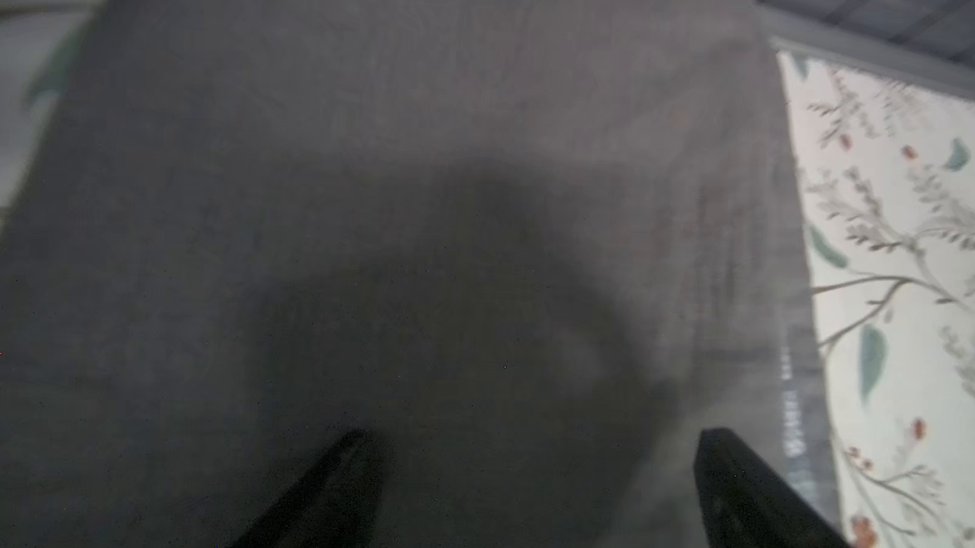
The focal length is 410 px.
gripper advance to level with the grey folded pillowcase located at (423, 76) - 2.0 inches
the grey folded pillowcase located at (423, 76) L-R distance from jaws - 1.1 inches left
